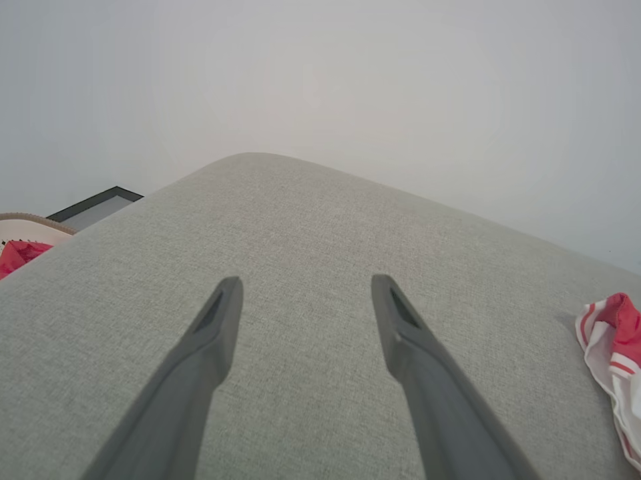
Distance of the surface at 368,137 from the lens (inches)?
27.0in

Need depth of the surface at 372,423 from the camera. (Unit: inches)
7.4in

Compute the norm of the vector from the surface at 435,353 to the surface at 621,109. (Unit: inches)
27.8in

